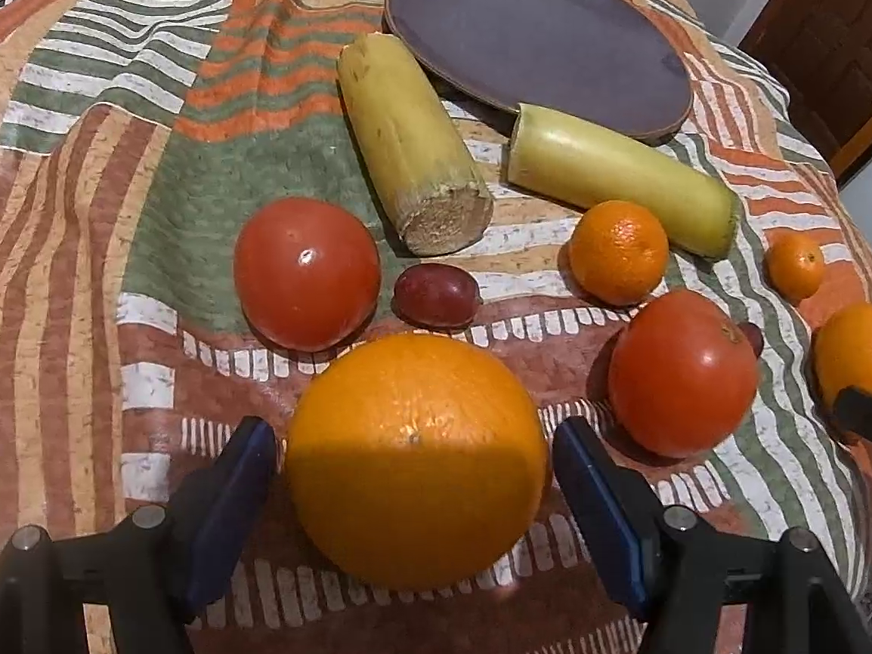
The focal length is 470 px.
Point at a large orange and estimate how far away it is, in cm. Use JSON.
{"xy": [415, 458], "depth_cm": 8.9}
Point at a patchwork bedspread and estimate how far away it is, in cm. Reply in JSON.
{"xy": [38, 269], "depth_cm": 12.6}
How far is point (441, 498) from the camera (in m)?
0.087
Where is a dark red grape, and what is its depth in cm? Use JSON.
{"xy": [436, 296], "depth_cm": 14.1}
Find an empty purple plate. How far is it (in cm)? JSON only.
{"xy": [536, 35], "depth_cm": 25.0}
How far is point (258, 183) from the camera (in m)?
0.173
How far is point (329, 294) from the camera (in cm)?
12.7
